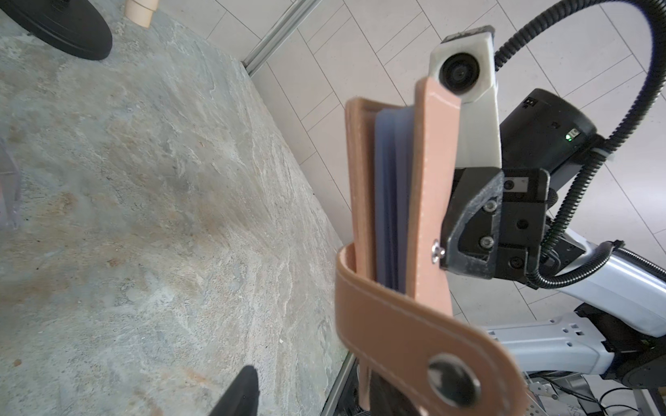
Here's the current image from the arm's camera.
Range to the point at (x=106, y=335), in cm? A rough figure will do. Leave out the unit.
19

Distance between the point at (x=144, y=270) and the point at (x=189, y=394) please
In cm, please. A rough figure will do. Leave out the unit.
11

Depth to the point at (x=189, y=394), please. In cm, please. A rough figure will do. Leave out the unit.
22

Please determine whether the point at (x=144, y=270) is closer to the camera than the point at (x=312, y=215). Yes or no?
Yes

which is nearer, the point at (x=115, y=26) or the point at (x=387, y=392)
point at (x=387, y=392)

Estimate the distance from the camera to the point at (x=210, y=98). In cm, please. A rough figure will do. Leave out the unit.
49

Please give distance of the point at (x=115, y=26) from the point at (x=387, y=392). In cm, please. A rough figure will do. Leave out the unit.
53

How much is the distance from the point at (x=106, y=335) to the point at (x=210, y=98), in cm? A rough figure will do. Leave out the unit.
42

